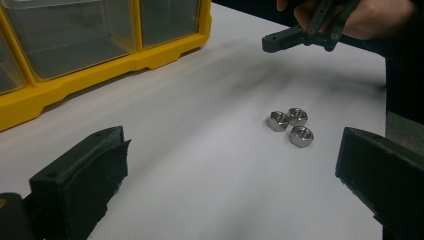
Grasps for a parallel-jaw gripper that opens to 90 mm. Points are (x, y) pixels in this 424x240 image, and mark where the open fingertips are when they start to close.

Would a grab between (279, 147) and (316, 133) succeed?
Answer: Yes

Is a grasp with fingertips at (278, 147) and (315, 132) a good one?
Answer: Yes

